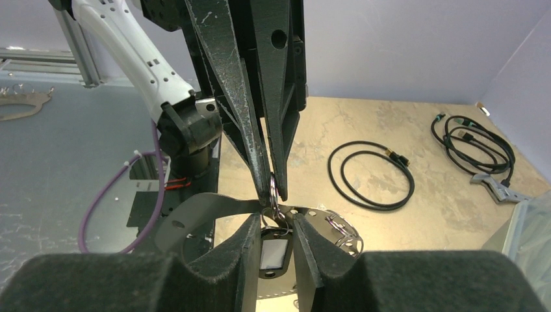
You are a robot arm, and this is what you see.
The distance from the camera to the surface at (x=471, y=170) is 602 millimeters.
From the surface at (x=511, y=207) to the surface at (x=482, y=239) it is 125 millimeters.
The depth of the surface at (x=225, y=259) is 80 millimeters.
